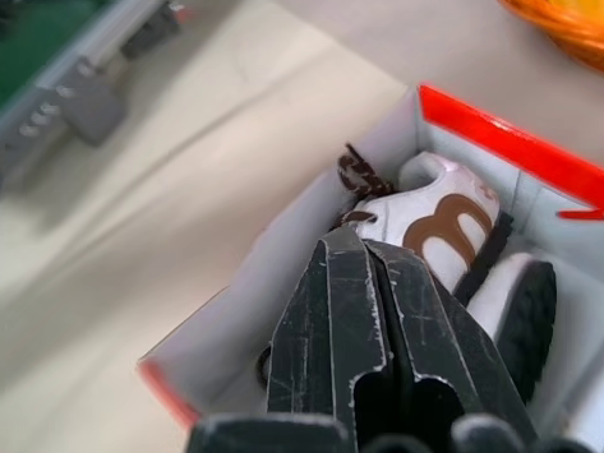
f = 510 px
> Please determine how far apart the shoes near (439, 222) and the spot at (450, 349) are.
16.9 centimeters
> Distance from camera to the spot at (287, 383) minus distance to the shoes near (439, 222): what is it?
-16.1 centimeters
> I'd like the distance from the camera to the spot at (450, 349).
6.3 centimeters
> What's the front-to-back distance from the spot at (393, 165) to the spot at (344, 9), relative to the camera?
17.8 centimeters
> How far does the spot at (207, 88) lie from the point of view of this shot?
42.6 centimeters
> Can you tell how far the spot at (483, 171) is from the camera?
25.5 centimeters
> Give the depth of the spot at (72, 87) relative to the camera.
36.4 centimeters
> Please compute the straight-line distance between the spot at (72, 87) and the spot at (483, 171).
28.7 centimeters
